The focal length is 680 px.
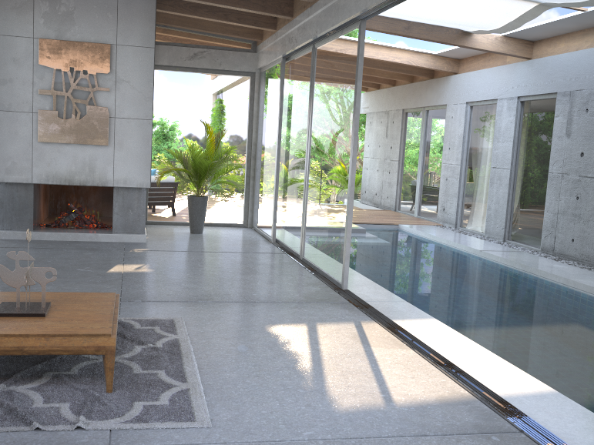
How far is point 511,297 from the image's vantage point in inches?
298

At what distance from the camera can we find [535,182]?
11.2 metres

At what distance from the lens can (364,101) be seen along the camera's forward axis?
1930 cm

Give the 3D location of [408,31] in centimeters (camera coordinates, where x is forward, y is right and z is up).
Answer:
(1091, 176, 301)

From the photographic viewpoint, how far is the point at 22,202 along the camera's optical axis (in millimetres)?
9226

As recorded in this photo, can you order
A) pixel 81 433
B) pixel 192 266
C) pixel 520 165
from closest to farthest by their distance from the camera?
pixel 81 433
pixel 192 266
pixel 520 165

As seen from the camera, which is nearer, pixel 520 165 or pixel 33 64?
pixel 33 64

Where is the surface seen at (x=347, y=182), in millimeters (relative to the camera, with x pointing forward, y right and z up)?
(7085, 524, 417)

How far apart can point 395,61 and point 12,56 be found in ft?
24.6

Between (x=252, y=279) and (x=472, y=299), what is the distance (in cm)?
238

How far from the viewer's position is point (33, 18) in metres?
8.87

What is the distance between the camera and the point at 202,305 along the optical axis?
6.08m

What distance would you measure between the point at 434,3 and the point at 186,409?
7.28m

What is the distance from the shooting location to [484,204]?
12762 mm

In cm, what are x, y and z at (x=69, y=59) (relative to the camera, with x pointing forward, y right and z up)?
(900, -301, 216)

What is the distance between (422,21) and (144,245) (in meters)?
5.42

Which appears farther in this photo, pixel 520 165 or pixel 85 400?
pixel 520 165

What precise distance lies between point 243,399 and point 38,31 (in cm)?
687

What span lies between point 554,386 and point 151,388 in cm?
270

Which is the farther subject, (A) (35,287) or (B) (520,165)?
(B) (520,165)

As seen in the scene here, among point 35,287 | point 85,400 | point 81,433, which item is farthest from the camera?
point 35,287

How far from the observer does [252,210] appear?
472 inches

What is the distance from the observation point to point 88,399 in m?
3.68
